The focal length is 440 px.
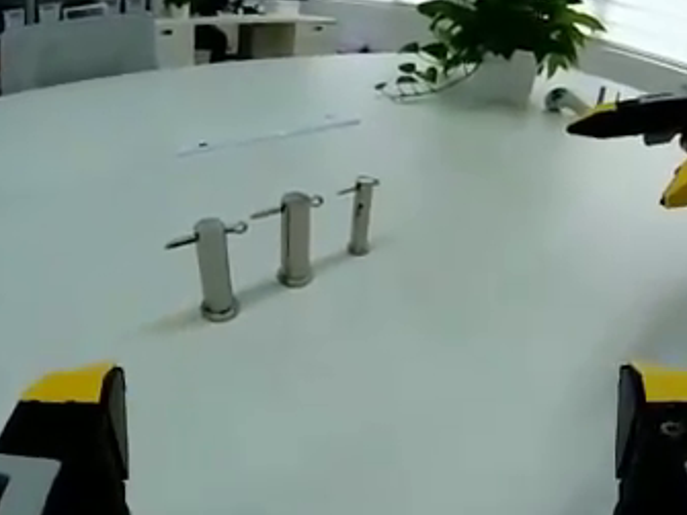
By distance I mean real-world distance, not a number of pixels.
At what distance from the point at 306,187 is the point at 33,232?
0.281 metres

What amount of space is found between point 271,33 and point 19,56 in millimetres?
2778

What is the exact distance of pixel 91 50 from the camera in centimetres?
87.6

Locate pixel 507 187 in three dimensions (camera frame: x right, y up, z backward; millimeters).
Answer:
(194, 78, -481)

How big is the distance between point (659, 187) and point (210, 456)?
65.8 cm

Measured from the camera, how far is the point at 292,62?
1.110 m

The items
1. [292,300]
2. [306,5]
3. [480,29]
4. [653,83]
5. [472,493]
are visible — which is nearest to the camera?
[472,493]

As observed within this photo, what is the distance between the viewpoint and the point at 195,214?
38.3cm

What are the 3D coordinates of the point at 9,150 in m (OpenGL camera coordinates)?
(-0.486, 0.127, -0.475)

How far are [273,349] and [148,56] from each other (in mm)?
1022

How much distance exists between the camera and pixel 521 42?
0.727 metres

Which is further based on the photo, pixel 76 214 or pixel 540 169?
pixel 540 169

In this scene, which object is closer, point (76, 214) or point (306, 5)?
point (76, 214)

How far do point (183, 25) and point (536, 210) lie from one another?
9.010ft

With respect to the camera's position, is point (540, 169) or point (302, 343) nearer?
point (302, 343)

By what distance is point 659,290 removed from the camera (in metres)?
0.314

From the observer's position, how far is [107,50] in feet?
2.951

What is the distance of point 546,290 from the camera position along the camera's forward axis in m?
0.317

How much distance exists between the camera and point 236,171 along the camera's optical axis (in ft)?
1.535

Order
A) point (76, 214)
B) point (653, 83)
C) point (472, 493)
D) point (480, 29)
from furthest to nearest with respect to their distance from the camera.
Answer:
point (653, 83), point (480, 29), point (76, 214), point (472, 493)

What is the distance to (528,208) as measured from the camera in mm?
437

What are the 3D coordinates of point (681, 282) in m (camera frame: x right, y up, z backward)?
(0.319, -0.039, -0.322)

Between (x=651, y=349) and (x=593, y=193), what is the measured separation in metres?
0.290
